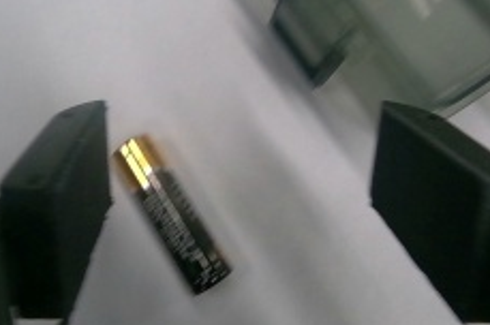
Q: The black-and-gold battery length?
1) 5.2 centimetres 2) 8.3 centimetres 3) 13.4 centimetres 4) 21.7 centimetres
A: 1
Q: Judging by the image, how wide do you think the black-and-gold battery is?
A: 1.3 centimetres
